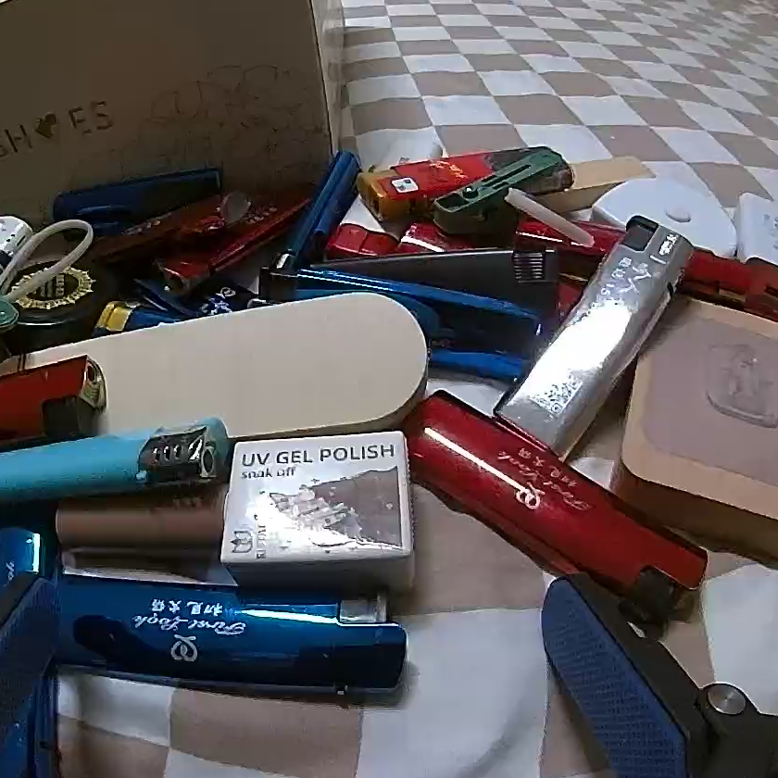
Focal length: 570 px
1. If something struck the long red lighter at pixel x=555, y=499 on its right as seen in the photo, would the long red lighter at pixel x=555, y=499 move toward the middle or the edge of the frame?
the middle
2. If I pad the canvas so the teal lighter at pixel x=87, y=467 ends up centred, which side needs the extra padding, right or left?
left
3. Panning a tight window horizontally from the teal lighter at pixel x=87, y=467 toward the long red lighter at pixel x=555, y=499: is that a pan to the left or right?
right
